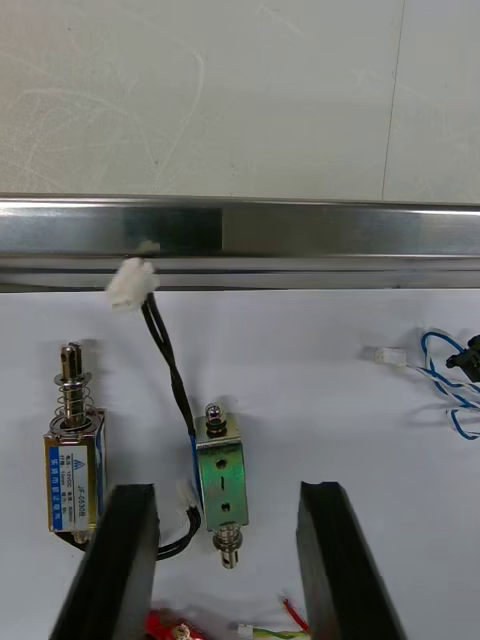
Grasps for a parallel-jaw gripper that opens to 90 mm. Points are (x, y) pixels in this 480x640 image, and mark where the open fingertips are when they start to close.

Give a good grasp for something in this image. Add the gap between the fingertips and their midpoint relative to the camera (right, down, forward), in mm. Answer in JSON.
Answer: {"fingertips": [[166, 504], [275, 483]], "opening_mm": 36, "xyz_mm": [-3, 60, 127]}

